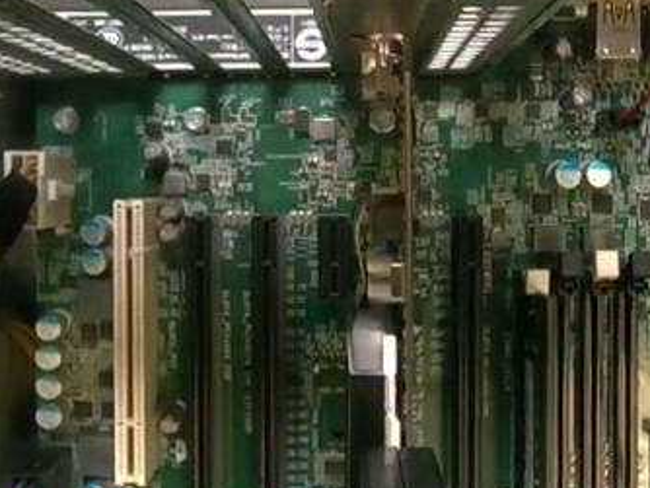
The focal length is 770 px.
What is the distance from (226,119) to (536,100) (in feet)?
0.319

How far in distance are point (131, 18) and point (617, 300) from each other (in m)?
0.163

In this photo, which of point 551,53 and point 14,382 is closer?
point 551,53

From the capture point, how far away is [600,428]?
0.239 meters

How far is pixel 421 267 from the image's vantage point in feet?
0.789

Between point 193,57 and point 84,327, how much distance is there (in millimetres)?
95

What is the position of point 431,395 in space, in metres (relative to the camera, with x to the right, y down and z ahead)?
(0.033, 0.047, 0.243)

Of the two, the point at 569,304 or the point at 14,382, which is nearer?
the point at 569,304

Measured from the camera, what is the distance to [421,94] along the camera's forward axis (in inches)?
9.32

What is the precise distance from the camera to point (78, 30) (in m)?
0.170

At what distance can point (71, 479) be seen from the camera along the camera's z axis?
0.246 m

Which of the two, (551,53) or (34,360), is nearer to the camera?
(551,53)

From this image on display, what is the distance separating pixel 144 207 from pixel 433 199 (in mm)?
88

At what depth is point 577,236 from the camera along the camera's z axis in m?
0.237

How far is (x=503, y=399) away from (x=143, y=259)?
0.119 meters

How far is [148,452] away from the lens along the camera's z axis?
240 millimetres

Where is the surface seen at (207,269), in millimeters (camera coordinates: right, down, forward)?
(-36, 7, 236)

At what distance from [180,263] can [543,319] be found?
11.2 cm

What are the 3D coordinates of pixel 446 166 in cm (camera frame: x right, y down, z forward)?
(3.8, -2.4, 23.8)

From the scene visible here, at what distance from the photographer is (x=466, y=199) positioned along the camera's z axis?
9.39 inches

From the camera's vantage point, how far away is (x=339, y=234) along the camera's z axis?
0.235 metres
